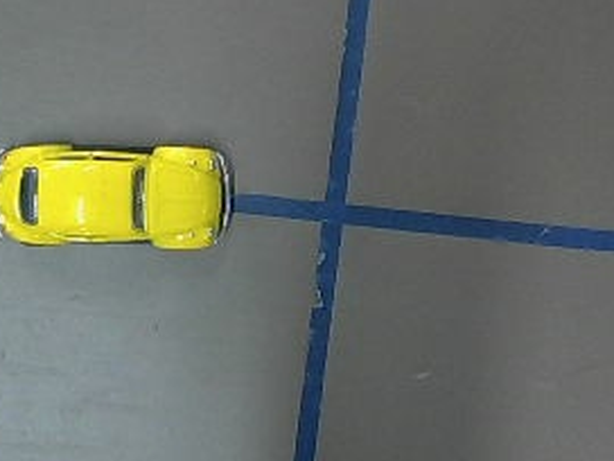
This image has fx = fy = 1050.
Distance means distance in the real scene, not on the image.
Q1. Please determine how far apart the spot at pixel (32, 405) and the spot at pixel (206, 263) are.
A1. 0.110 m

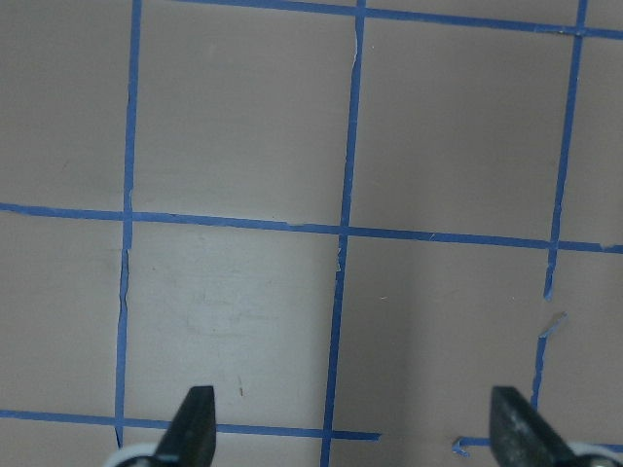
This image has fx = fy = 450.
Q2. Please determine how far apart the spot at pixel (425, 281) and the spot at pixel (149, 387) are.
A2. 0.339 m

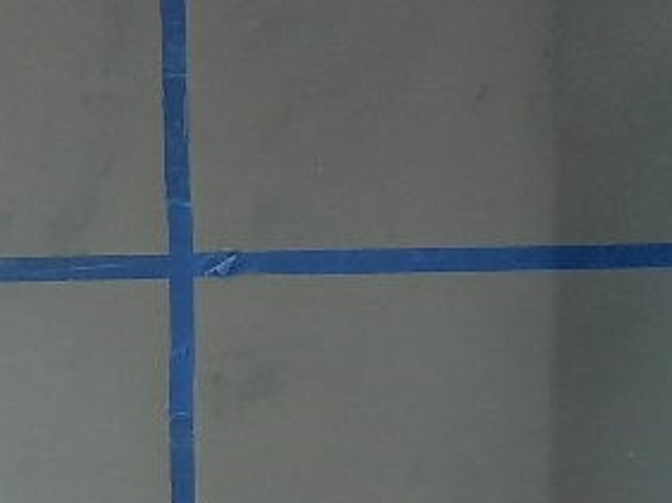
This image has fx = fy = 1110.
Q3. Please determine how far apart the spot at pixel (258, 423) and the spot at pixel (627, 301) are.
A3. 0.162 m

